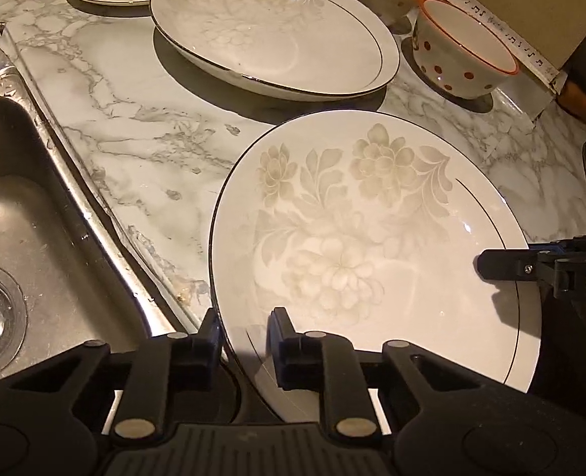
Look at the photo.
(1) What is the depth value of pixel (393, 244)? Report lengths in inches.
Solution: 9
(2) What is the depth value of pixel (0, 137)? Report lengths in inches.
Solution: 10
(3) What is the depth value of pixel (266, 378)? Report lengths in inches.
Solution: 5
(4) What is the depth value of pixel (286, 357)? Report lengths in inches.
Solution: 4
